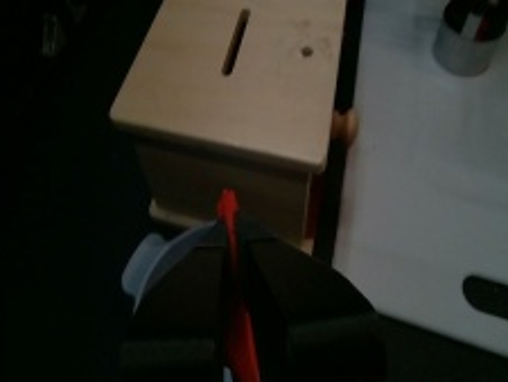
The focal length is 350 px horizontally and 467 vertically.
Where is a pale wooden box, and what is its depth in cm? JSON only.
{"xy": [240, 75], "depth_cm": 26.3}
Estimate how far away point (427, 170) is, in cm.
33.9
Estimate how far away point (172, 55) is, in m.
0.283
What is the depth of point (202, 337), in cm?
7.2
